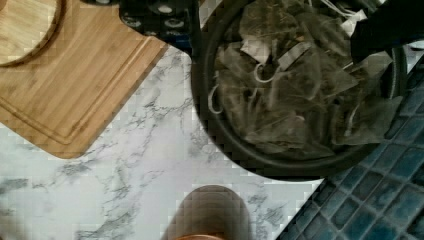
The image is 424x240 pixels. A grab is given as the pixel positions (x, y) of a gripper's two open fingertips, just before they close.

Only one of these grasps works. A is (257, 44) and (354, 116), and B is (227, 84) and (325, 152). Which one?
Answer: A

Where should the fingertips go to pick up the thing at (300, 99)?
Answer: [[247, 107], [336, 42]]

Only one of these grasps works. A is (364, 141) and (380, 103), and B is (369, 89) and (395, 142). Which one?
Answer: B

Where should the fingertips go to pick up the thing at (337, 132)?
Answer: [[359, 180], [383, 61]]

